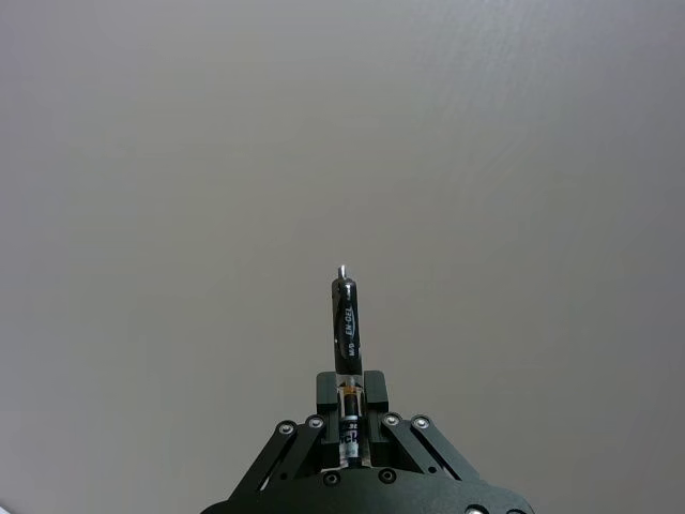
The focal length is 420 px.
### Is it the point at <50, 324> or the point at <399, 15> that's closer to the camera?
The point at <399, 15> is the nearer one.

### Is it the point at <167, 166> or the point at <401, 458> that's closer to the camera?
The point at <401, 458> is the nearer one.

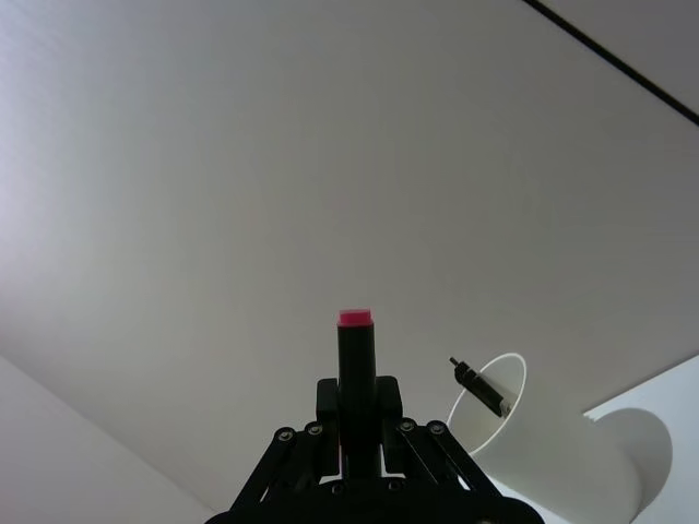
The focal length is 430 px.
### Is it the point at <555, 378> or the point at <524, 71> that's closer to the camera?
The point at <524, 71> is the nearer one.

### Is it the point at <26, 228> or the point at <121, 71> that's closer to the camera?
The point at <121, 71> is the nearer one.

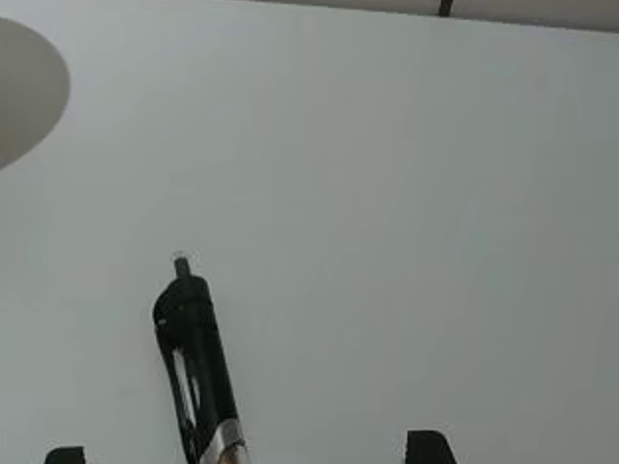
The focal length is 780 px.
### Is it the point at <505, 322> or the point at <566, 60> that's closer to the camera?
The point at <505, 322> is the nearer one.

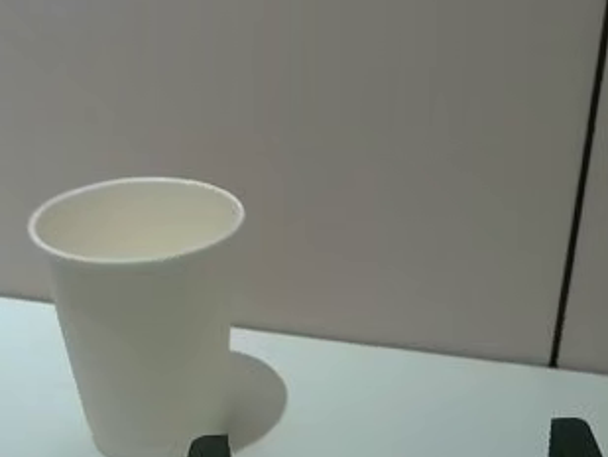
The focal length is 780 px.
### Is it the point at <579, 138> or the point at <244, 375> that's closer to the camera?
The point at <579, 138> is the nearer one.

